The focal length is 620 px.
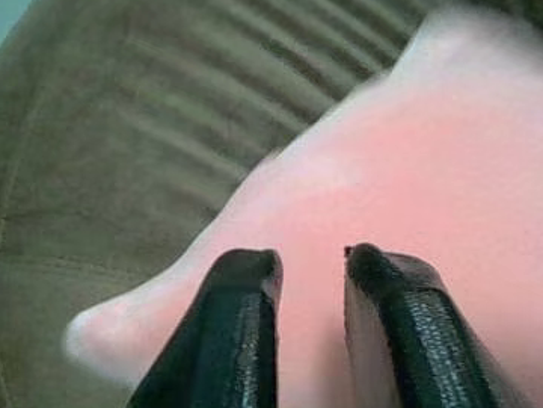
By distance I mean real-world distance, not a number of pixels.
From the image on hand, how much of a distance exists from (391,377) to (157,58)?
14.05 inches

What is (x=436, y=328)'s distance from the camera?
0.230ft

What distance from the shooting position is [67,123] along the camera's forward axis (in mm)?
365

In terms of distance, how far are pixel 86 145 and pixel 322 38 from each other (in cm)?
19.0

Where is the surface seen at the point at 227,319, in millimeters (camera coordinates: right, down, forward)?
(-5, 13, 71)

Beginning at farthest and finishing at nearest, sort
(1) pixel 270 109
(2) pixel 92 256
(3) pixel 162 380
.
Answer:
(1) pixel 270 109 → (2) pixel 92 256 → (3) pixel 162 380

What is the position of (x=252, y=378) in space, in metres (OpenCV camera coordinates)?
(-0.002, 0.018, 0.063)

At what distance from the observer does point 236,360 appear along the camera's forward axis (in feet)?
0.214

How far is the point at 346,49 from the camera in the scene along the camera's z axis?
45.4 centimetres

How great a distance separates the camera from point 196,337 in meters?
0.070

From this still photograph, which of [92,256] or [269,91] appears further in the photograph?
[269,91]

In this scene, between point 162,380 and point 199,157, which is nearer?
point 162,380

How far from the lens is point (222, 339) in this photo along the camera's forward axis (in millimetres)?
68

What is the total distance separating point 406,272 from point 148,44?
1.153 feet

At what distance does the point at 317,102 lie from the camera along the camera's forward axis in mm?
432

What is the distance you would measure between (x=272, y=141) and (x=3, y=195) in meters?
0.167

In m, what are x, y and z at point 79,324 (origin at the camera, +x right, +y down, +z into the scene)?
(-0.091, 0.057, 0.290)

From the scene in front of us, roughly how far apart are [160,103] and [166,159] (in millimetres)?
39

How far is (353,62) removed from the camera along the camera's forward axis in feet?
1.489

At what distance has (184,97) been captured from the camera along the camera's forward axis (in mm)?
390

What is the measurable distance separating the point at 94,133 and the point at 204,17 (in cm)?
11.8

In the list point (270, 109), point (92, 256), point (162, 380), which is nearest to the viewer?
point (162, 380)
